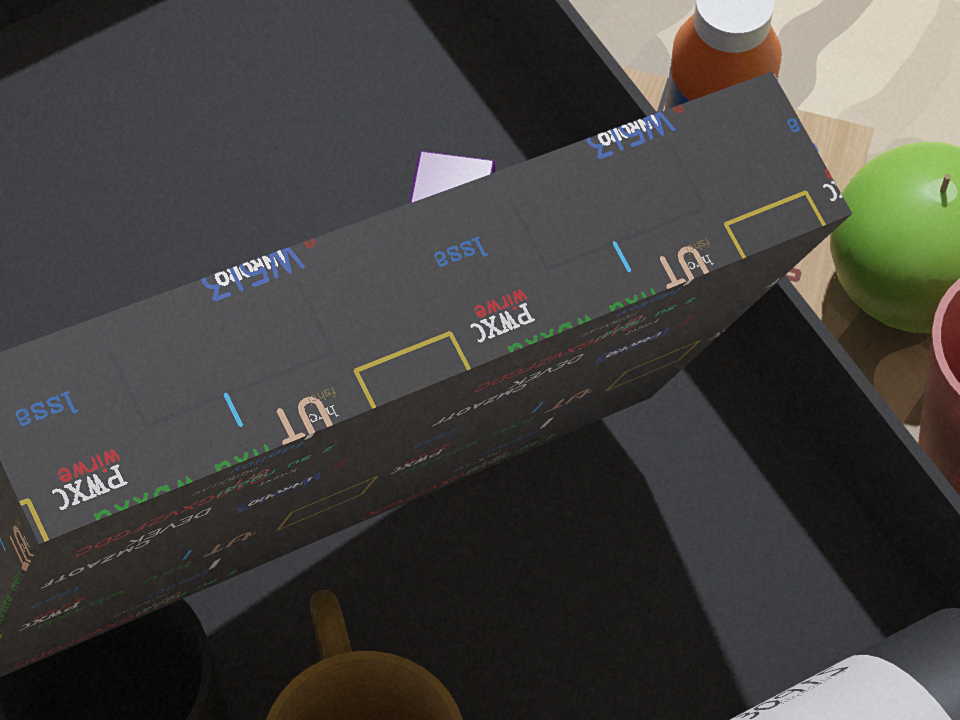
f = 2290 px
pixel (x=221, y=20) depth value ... 1007 mm
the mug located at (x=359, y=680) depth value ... 803 mm
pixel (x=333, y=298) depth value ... 664 mm
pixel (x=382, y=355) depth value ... 662 mm
